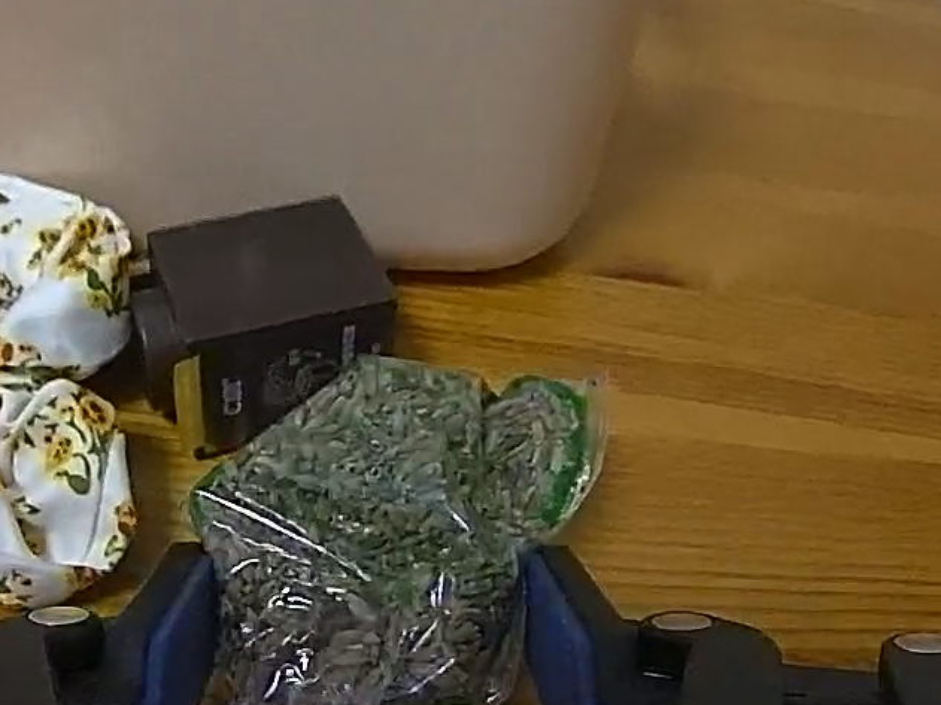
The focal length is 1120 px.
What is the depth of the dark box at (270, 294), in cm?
21.4
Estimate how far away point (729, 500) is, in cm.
21.1
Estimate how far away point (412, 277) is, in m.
0.252
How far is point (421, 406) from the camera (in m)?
0.149
